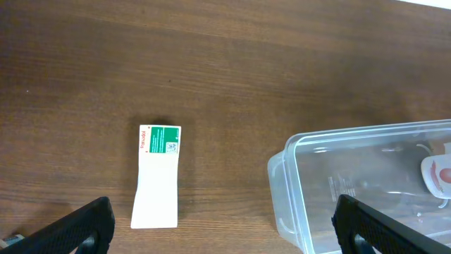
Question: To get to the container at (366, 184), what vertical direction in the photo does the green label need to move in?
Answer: down

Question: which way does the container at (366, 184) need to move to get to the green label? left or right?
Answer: left

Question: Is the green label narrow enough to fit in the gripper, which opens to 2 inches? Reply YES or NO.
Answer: YES

